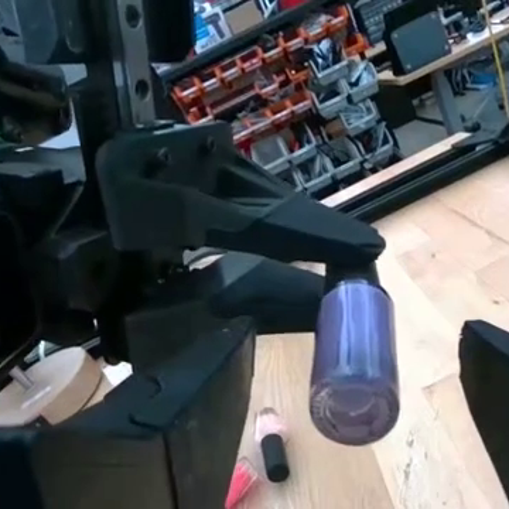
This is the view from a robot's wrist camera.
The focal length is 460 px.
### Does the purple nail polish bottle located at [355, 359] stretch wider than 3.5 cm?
No

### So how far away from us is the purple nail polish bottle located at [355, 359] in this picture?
Approximately 9 cm

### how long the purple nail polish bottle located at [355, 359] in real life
Approximately 4 cm

